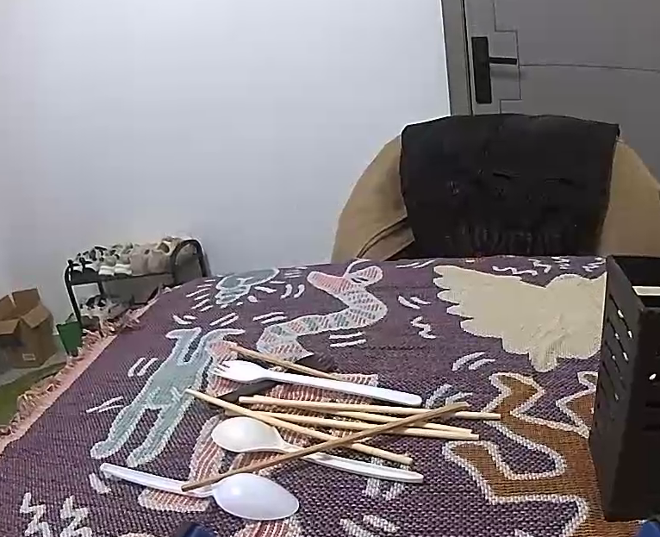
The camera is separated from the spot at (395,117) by 69 inches.
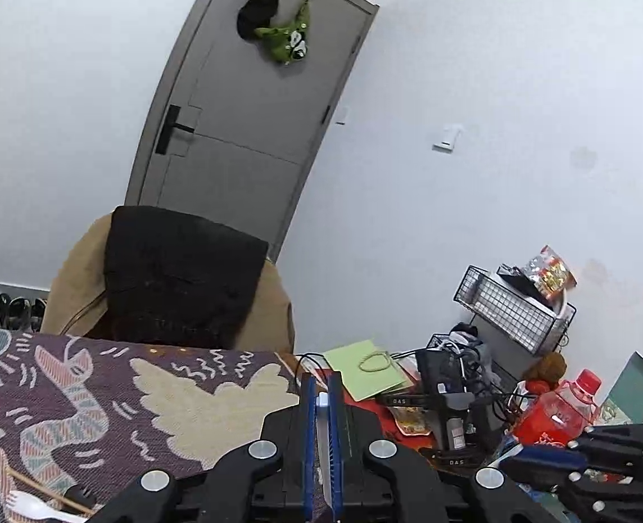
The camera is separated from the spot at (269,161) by 67 inches.
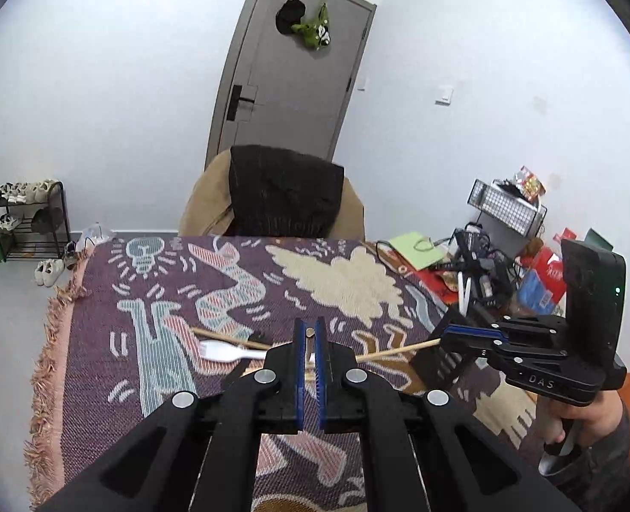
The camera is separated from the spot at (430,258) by 27 inches.
